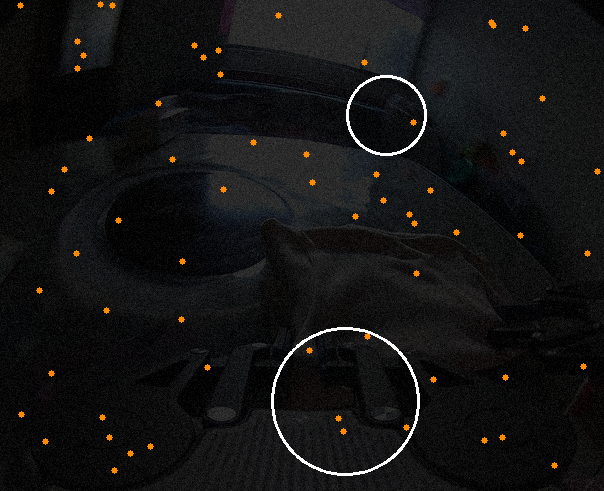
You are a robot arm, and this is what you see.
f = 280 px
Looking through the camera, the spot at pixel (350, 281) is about 0.19 m away.
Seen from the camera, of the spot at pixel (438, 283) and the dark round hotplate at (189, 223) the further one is the dark round hotplate at (189, 223).
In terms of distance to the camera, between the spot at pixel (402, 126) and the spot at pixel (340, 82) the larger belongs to the spot at pixel (340, 82).
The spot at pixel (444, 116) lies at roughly 2.22 m from the camera.
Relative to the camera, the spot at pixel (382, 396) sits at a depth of 0.07 m.
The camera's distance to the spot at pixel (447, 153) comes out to 2.11 m.
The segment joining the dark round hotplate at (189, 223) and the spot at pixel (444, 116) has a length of 2.84 m.
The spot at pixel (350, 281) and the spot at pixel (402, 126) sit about 2.27 m from each other.
